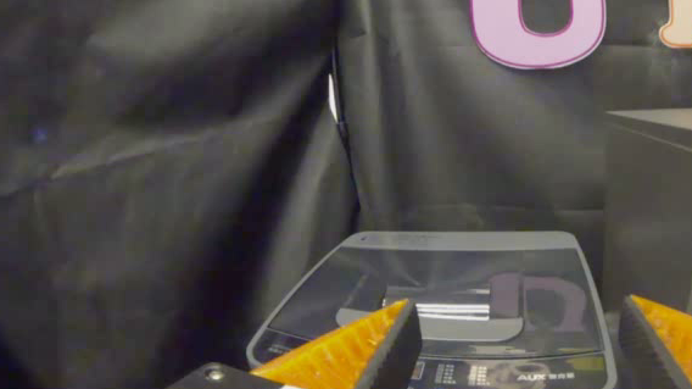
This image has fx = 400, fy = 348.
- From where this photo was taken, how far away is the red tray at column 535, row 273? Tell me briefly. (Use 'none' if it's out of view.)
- none
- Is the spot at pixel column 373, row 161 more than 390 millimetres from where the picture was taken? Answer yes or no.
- yes
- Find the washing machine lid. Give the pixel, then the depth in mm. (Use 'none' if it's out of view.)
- column 448, row 277, 482 millimetres
